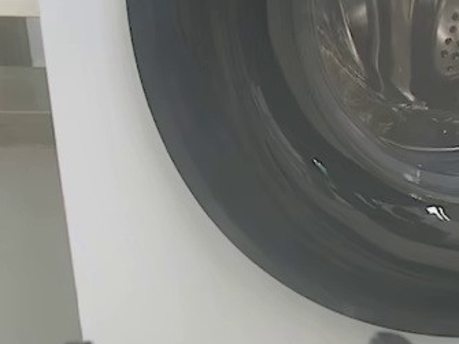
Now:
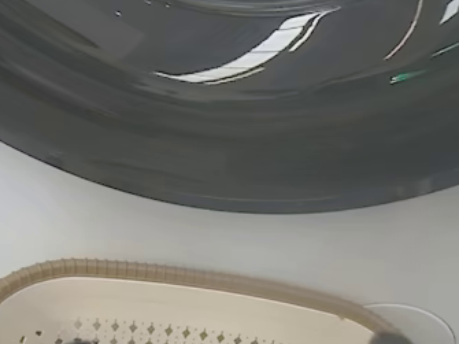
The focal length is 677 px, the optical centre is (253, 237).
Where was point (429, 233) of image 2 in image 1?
out of view
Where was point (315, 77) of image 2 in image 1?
out of view
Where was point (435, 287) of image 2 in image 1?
out of view
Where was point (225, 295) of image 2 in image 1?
out of view
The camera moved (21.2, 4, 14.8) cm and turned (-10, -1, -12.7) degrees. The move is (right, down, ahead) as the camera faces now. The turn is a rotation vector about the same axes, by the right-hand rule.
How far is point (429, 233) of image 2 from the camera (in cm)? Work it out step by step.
Same point in image 1: out of view, so can't triangulate
Estimated depth ≈ 42.9 cm
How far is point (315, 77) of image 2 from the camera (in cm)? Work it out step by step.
Same point in image 1: out of view, so can't triangulate
Estimated depth ≈ 32.5 cm
